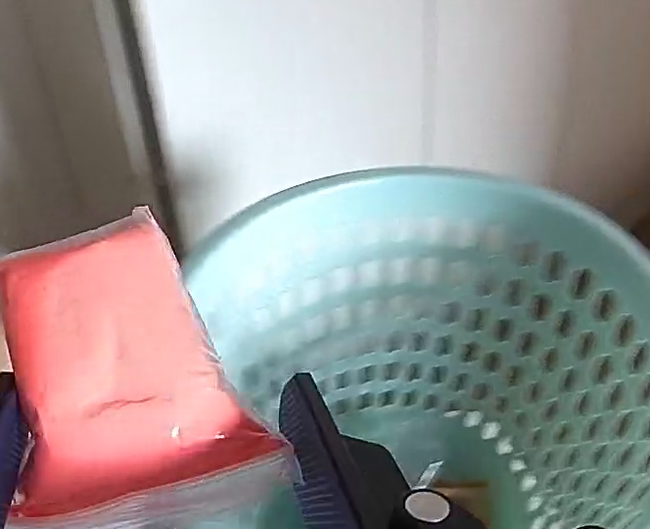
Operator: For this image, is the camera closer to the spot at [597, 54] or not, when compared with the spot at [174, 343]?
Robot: no
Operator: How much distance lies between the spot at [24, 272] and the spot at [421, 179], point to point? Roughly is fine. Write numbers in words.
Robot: two hundred seventy millimetres
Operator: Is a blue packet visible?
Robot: no
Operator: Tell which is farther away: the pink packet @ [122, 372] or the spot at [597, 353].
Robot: the spot at [597, 353]
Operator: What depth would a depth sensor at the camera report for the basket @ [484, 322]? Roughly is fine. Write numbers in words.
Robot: three hundred ninety-six millimetres
